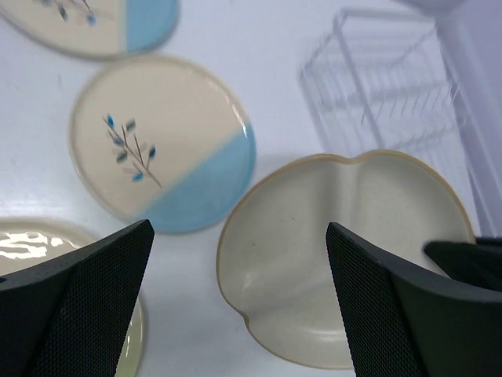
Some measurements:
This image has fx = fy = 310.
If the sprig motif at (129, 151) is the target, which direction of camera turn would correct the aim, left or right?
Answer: left
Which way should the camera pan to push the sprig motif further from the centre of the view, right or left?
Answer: right
